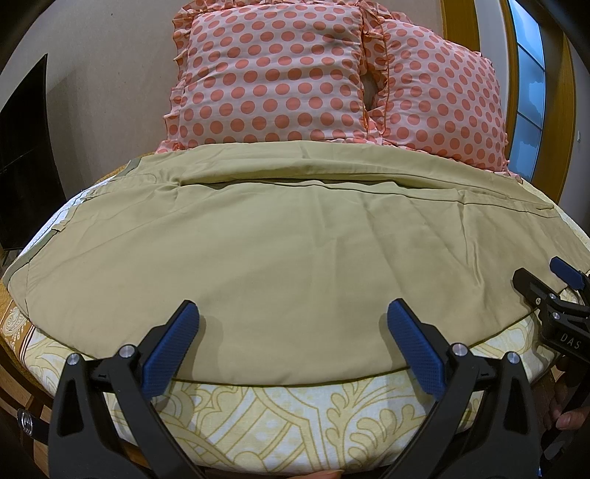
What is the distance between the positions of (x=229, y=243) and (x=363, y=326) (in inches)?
4.25

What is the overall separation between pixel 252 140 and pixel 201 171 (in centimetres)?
20.7

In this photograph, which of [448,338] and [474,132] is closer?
[448,338]

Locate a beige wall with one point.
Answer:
(110, 66)

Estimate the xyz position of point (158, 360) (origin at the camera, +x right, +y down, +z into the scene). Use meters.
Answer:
(-0.051, 0.045, 0.065)

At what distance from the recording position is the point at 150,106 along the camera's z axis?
460 mm

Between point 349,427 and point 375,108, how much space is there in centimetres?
58.2

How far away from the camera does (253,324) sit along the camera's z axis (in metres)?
0.109

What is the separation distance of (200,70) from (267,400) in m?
0.555

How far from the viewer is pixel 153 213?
0.631ft

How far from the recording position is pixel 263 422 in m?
0.071

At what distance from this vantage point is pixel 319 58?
35.6 cm

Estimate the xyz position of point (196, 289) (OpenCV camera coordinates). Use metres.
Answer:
(-0.059, 0.028, 0.125)

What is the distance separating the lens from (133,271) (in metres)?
0.131

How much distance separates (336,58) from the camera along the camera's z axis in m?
0.357

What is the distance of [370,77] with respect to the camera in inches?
17.54

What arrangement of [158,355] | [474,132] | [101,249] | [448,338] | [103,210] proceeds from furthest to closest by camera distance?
[474,132], [103,210], [101,249], [448,338], [158,355]

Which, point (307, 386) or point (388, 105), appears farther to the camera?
point (388, 105)
